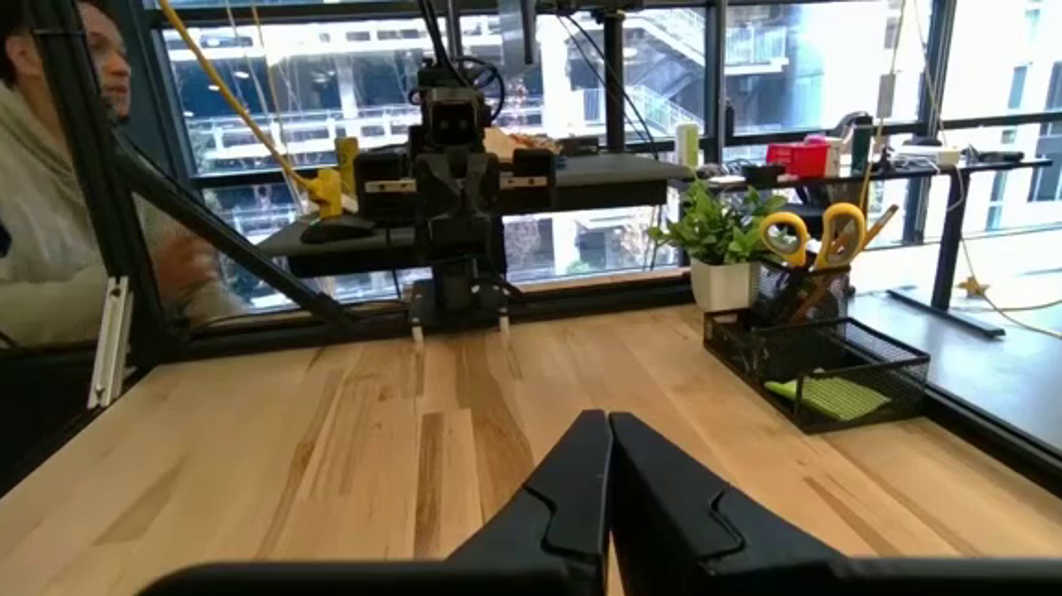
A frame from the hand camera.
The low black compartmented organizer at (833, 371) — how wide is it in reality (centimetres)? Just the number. 16.9
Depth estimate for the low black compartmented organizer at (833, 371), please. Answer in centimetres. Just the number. 46.6
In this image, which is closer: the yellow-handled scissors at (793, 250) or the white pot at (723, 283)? yellow-handled scissors
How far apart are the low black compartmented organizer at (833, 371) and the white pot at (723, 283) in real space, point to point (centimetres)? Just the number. 26.5
